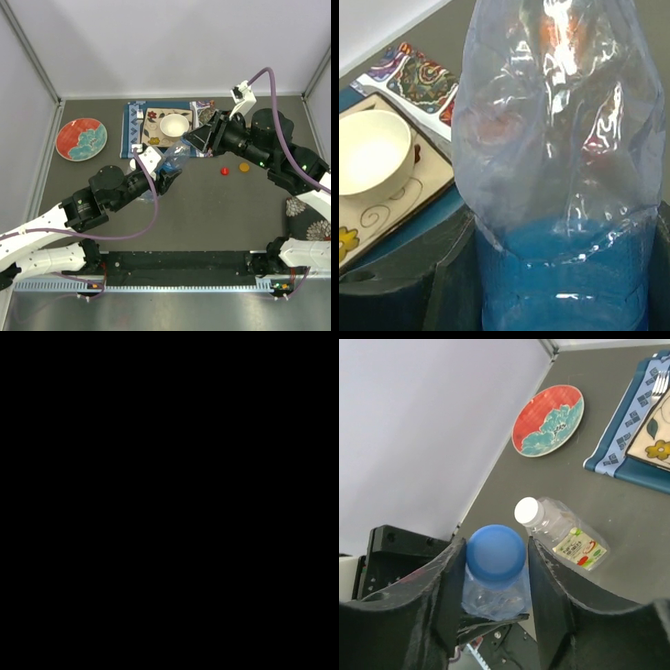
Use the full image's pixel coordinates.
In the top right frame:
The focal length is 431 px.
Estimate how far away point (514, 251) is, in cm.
9.4
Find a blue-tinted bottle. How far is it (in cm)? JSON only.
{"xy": [560, 96], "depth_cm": 9.0}
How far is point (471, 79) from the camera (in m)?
0.098
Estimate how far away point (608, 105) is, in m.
0.093
